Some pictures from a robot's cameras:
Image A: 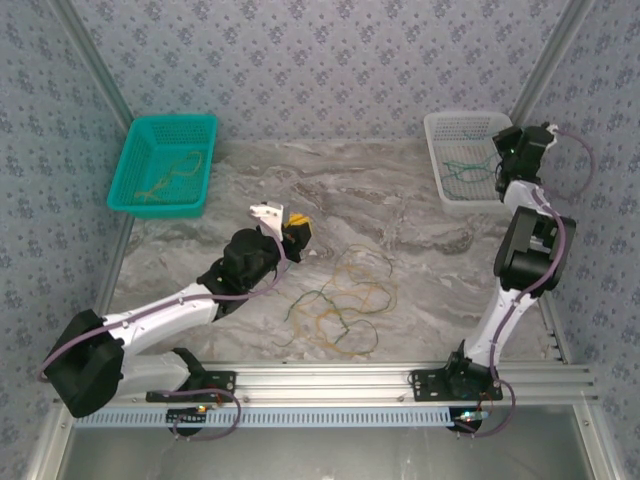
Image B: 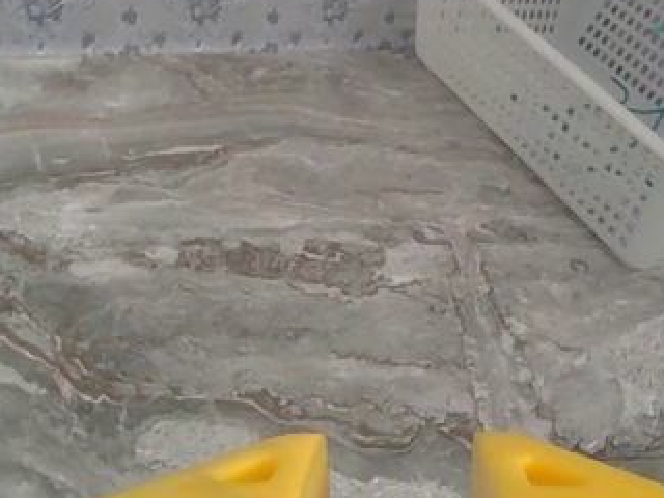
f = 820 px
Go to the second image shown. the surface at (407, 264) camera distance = 48.3 cm
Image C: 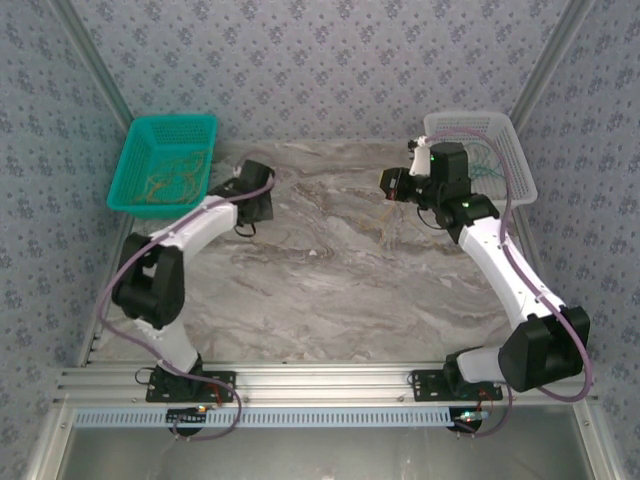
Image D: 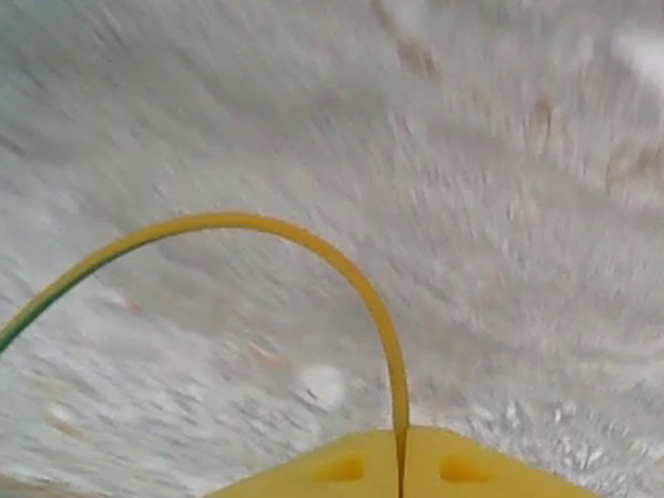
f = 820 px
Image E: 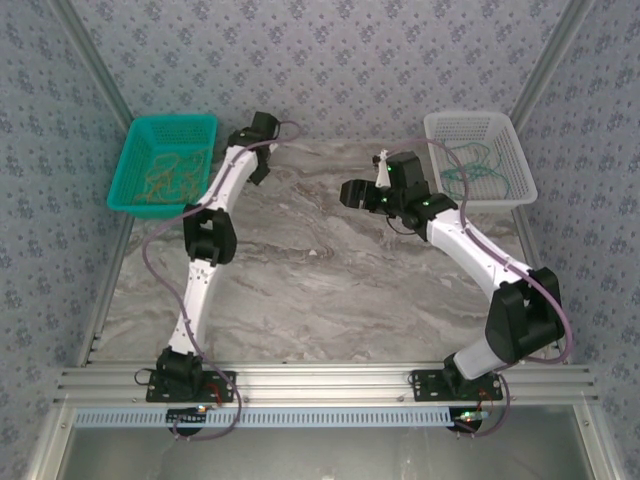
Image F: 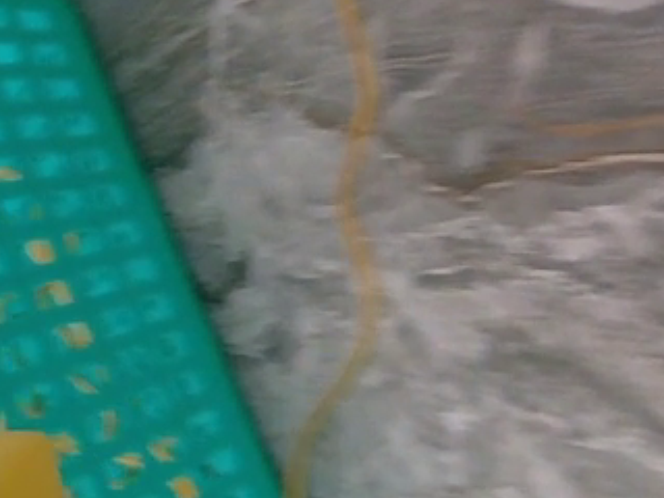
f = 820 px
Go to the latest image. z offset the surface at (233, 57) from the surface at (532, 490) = 2.9 cm
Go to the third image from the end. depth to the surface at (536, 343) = 19.3 cm
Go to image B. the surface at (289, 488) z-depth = 7.9 cm
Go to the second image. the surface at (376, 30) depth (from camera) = 70.1 cm
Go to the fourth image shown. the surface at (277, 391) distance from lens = 19.6 cm
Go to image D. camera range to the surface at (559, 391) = 19.2 cm
